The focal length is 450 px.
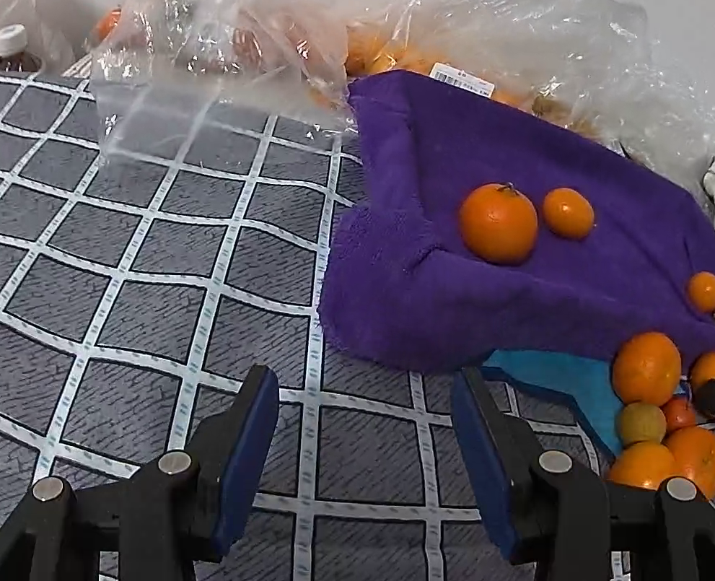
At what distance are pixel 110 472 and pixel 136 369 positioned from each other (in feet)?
0.124

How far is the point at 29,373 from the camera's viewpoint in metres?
0.121

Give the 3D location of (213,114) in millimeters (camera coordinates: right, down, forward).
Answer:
(-87, -104, 241)

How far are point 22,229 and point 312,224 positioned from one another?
0.140 meters

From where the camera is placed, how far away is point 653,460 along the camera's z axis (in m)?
0.144

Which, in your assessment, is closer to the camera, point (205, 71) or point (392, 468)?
point (392, 468)

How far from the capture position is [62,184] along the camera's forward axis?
180 millimetres

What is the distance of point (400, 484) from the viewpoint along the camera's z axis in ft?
0.454

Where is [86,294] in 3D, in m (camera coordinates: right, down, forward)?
(-0.105, 0.003, 0.150)

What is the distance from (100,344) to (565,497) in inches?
5.82

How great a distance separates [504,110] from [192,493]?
339mm

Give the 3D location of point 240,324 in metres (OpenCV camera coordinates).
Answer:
(-0.044, 0.013, 0.163)

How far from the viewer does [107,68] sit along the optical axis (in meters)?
0.211

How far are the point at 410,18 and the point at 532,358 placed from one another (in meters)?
0.319

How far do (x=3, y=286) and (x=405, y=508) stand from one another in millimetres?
171

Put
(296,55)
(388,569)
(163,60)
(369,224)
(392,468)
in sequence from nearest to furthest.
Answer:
(388,569) → (392,468) → (369,224) → (163,60) → (296,55)

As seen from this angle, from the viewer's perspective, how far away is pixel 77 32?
37.9 cm

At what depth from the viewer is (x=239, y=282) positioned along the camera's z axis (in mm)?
175

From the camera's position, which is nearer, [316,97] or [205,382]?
[205,382]

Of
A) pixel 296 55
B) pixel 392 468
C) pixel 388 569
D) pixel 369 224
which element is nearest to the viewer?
pixel 388 569

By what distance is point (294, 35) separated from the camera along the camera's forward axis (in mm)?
280

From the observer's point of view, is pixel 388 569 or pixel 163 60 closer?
pixel 388 569

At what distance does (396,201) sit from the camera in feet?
0.635
